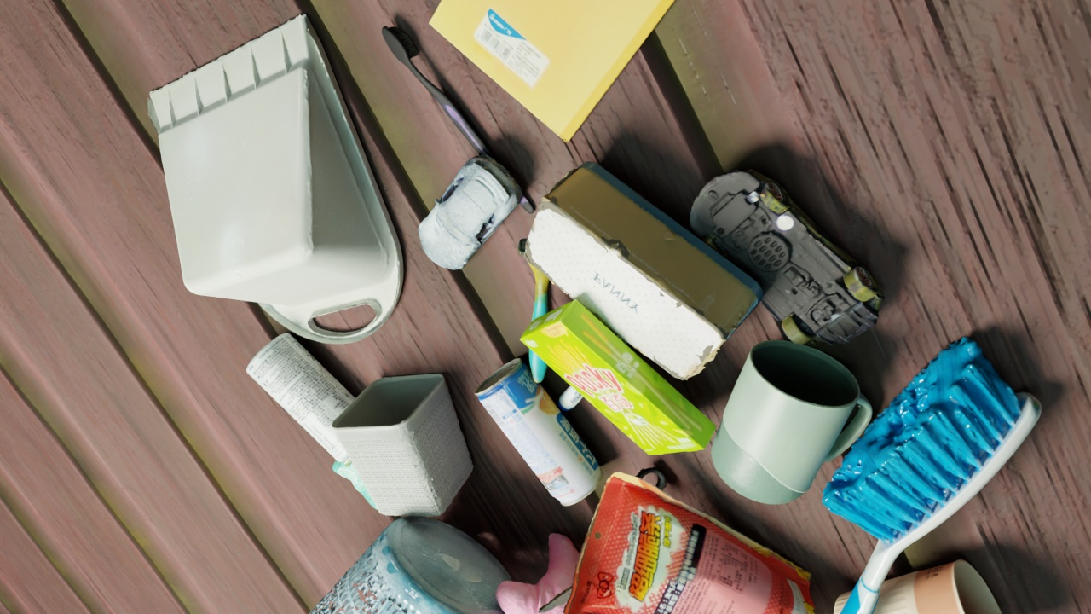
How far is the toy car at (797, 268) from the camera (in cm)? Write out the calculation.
Edges: (706, 183), (858, 335)
Actual span ≈ 15.5 cm
Apparent span = sqrt((858 - 706)^2 + (335 - 183)^2) = 215 px
Focal length ≈ 780 px
Distance from the camera = focal length * actual span / apparent span = 780 * 15.5 / 215 = 56.2 cm
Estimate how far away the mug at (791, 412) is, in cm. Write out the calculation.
Edges: (826, 353), (753, 500)
Actual span ≈ 12.7 cm
Apparent span = sqrt((826 - 753)^2 + (500 - 353)^2) = 164 px
Distance from the camera = focal length * actual span / apparent span = 780 * 12.7 / 164 = 60.4 cm
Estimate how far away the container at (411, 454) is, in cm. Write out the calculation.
Edges: (381, 377), (427, 517)
Actual span ≈ 14.5 cm
Apparent span = sqrt((427 - 381)^2 + (517 - 377)^2) = 147 px
Distance from the camera = focal length * actual span / apparent span = 780 * 14.5 / 147 = 76.9 cm
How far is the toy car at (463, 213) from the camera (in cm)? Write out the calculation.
Edges: (505, 169), (427, 256)
Actual span ≈ 9.9 cm
Apparent span = sqrt((505 - 427)^2 + (256 - 169)^2) = 117 px
Distance from the camera = focal length * actual span / apparent span = 780 * 9.9 / 117 = 66.0 cm
